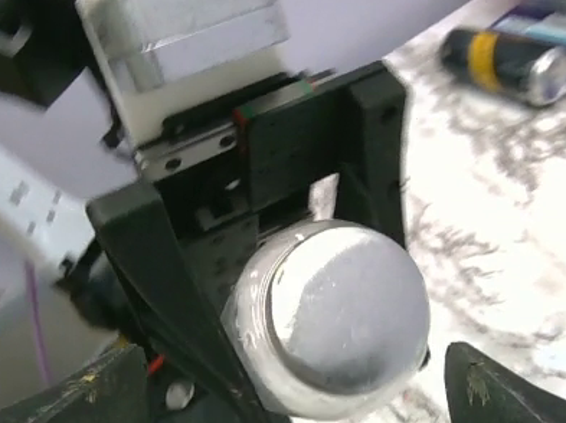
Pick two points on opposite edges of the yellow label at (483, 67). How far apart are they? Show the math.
Real span ~ 6.1 cm
Edges: (480, 32), (485, 89)
Apparent span = sqrt((485 - 480)**2 + (89 - 32)**2) = 57 px
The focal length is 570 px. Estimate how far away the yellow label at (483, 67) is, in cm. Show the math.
Depth = focal length * real span / apparent span = 570 * 6.1 / 57 = 61.0 cm
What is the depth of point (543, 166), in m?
0.530
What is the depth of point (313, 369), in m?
0.173
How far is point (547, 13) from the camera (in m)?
0.608
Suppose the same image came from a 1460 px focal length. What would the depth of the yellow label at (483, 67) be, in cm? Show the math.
Depth = focal length * real span / apparent span = 1460 * 6.1 / 57 = 156.2 cm
